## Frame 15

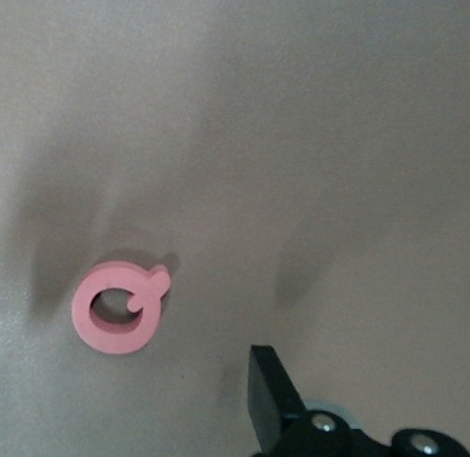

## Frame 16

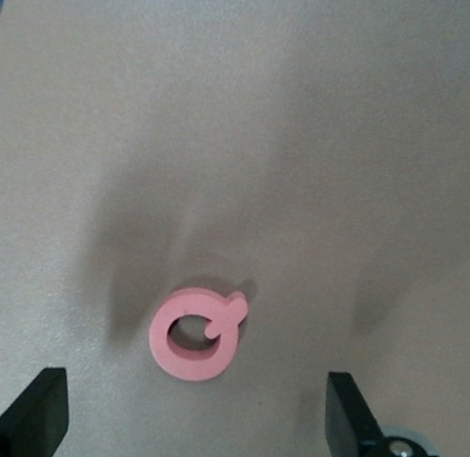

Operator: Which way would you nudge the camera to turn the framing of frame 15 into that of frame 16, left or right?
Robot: left
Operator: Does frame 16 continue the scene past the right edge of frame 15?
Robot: no
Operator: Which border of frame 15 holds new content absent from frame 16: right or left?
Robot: right
